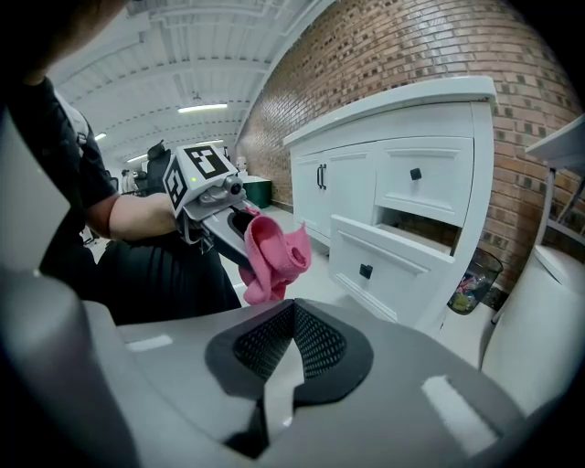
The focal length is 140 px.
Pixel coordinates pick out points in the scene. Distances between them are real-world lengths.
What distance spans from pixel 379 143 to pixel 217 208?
50.9 cm

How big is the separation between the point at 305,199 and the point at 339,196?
30.2 cm

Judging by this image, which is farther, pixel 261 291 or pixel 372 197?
pixel 372 197

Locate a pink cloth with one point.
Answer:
(272, 256)

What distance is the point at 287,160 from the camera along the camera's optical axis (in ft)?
6.180

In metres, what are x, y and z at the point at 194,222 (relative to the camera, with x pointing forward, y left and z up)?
(0.154, 0.128, 0.013)

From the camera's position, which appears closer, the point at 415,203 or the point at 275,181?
the point at 415,203

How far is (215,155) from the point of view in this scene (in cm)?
16.4

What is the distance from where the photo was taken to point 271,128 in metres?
2.086

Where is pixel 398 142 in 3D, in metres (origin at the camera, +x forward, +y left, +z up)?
(0.312, -0.315, 0.274)

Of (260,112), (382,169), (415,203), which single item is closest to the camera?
(415,203)

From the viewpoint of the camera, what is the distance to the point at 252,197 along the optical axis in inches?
99.74

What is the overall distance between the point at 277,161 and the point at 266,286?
2.423 metres

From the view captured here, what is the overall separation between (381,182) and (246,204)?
441mm

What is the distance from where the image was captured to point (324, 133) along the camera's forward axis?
571 millimetres

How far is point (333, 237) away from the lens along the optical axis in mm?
386

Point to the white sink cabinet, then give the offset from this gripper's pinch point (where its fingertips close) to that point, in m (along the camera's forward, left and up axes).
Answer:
(393,174), offset (0.257, -0.321, 0.240)

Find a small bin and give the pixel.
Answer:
(473, 279)

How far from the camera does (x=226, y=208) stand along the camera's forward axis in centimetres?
17.9

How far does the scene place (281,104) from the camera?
1643 mm
